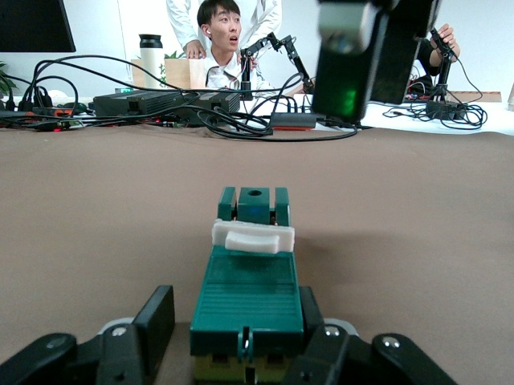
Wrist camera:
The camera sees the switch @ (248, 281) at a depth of 14 cm.
